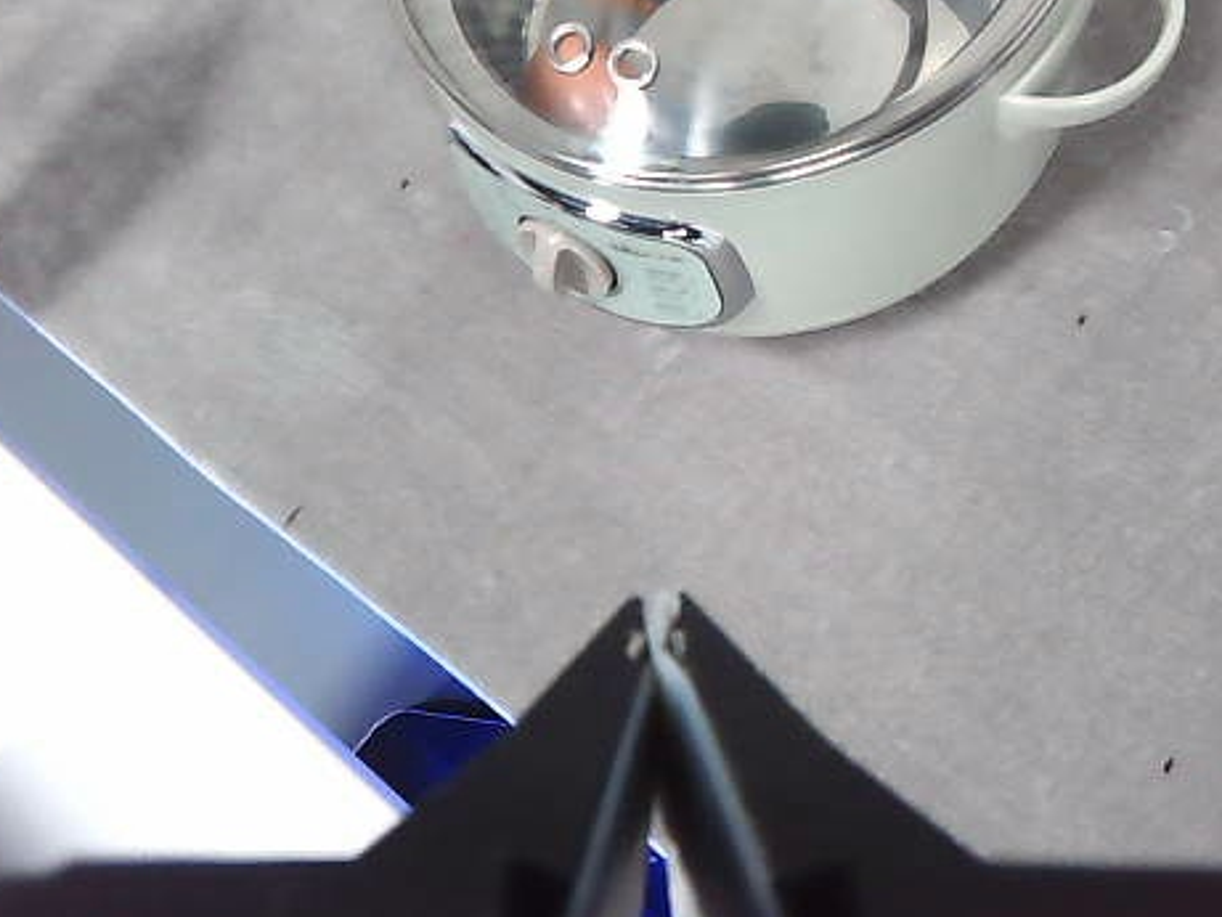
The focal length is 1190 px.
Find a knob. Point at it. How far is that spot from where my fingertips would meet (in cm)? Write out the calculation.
Where the fingertips would meet: pixel (658, 627), depth ≈ 13.4 cm
Knob: pixel (565, 266), depth ≈ 41.7 cm
Ahead = object depth - fingertip depth = 41.7 - 13.4 = 28.3 cm
Right of the fingertips ≈ -3.3 cm
Down from the fingertips ≈ -7.1 cm
Straight-line distance = √(ahead² + right² + down²) = √(28.3² + (-3.3)² + (-7.1)²) = 29.4 cm
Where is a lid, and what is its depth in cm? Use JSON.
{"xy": [706, 30], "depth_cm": 52.1}
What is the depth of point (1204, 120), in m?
0.49
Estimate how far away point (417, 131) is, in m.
0.55
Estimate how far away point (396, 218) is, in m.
0.54
